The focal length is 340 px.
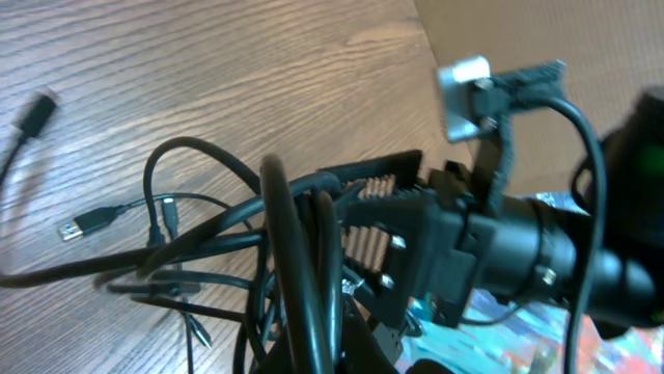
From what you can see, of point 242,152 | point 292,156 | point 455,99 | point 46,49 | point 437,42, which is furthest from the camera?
point 437,42

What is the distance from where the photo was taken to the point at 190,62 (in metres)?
0.35

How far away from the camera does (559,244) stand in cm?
16.9

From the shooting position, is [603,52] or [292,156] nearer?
[292,156]

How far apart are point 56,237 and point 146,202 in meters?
0.07

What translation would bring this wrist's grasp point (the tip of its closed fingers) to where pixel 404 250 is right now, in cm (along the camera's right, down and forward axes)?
(3.3, -0.5, 5.7)

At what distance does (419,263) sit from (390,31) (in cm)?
56.2

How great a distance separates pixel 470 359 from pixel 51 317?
3.943 ft

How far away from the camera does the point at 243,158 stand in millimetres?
384

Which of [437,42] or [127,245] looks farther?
[437,42]

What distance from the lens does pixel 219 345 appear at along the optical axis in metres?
0.34

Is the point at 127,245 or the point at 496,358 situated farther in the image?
the point at 496,358

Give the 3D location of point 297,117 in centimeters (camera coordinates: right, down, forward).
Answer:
(-4.7, -9.1, 44.4)

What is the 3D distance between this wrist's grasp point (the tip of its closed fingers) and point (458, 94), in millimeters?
121

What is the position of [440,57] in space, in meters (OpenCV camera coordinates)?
(0.223, -0.270, 0.700)

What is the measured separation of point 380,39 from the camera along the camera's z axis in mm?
586

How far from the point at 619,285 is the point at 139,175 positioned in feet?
1.18

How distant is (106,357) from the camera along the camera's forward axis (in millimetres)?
279

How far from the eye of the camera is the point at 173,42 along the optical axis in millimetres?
346

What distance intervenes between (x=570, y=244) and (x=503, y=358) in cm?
107.6

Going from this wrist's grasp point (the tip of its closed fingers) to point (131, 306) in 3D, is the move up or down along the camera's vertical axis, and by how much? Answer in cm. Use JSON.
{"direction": "down", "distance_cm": 7.2}

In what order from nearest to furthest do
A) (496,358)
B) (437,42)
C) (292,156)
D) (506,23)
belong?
(292,156), (506,23), (437,42), (496,358)

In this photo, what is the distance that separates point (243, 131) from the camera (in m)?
0.39

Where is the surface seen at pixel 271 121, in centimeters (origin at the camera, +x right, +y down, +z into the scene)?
(-7.6, -8.2, 41.6)

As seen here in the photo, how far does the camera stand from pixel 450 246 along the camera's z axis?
0.15 metres

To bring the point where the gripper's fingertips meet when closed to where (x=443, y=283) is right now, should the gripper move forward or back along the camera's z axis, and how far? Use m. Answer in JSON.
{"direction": "forward", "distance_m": 0.061}
